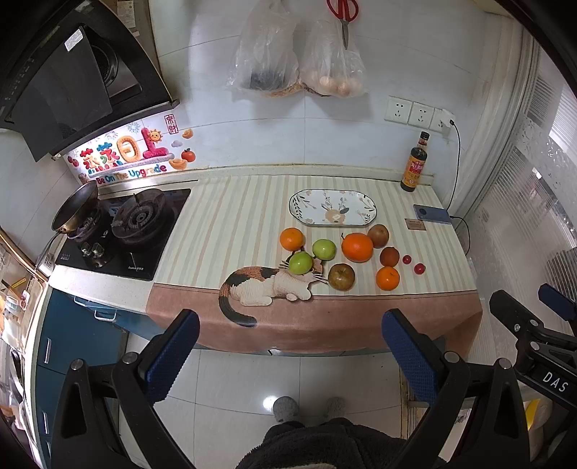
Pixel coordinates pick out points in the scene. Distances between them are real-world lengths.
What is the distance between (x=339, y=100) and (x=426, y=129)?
0.330 meters

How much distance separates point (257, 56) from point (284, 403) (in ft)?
4.453

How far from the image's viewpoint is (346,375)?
1.033m

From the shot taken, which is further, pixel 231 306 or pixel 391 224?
pixel 391 224

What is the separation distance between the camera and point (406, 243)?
603 millimetres

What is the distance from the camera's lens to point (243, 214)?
68.4 cm

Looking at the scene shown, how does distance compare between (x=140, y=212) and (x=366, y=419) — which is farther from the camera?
(x=366, y=419)

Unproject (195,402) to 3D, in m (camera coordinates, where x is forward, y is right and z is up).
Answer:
(0.937, -0.535, -0.888)

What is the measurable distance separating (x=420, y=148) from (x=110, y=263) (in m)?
1.146

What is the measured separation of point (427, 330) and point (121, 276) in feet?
3.073

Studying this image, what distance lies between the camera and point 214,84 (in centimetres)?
51.3

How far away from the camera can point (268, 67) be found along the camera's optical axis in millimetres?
400

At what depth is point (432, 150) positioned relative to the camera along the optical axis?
0.652m

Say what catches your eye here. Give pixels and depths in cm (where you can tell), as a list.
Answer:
- gas stove (122, 231): 62.0 cm
- pan (73, 213)
- empty oval patterned plate (332, 207): 68.2 cm

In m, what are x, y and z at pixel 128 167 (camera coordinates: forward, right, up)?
(0.747, -0.720, 0.347)

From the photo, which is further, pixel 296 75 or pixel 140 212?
pixel 140 212

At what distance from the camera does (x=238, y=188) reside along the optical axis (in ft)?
2.506

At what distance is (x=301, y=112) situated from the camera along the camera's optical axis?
0.601 metres
